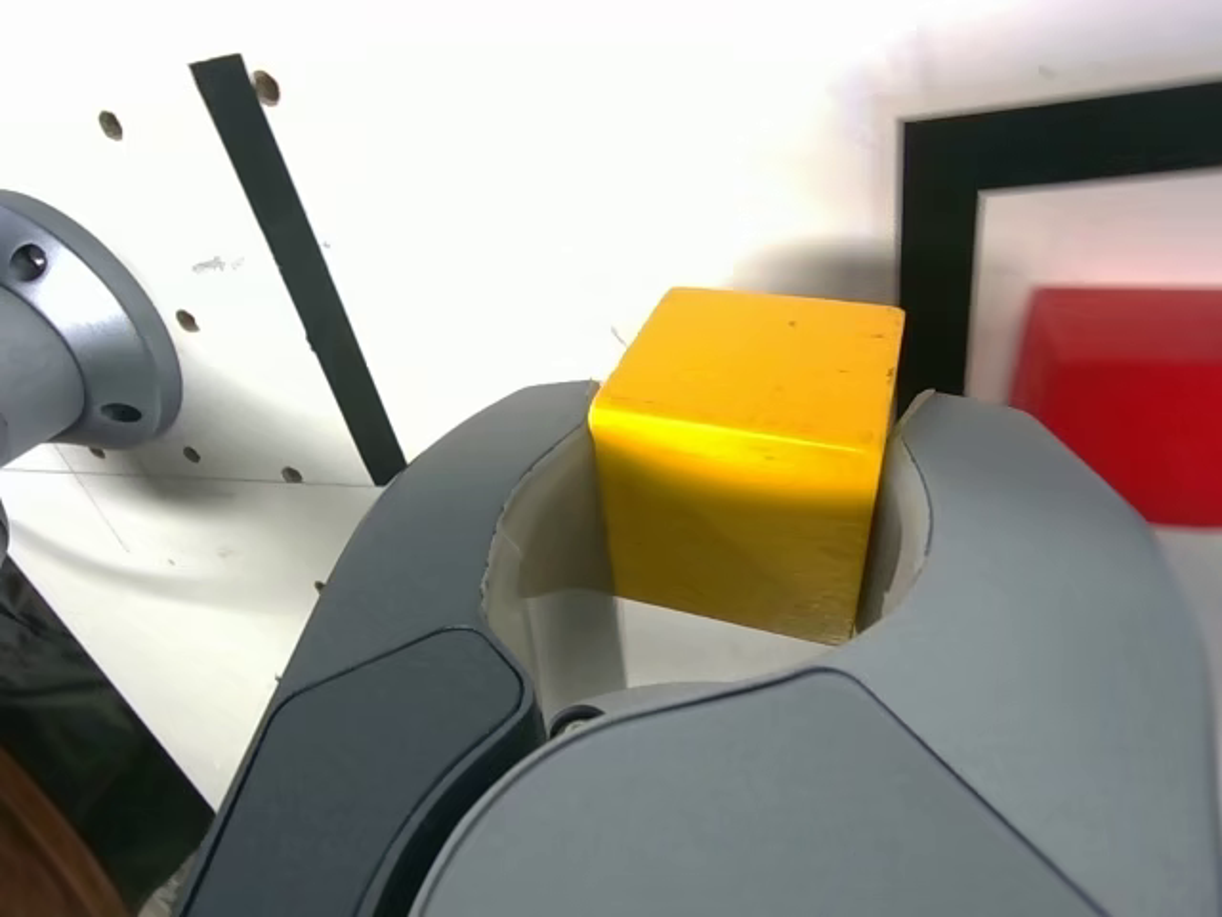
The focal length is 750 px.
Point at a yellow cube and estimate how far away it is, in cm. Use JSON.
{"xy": [739, 419], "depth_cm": 10.1}
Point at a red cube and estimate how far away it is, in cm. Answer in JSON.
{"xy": [1117, 371], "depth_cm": 14.7}
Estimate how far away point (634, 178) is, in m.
0.192
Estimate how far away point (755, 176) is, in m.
0.183
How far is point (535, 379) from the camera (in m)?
0.238
